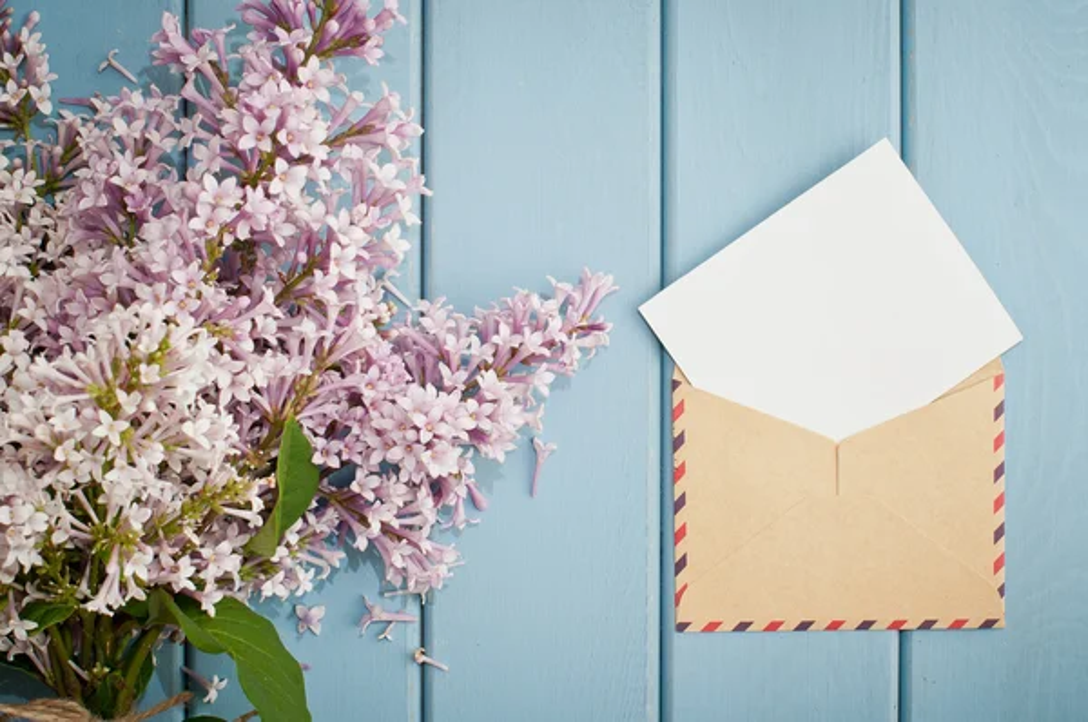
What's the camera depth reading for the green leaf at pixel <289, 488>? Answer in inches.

roughly 28.2 inches

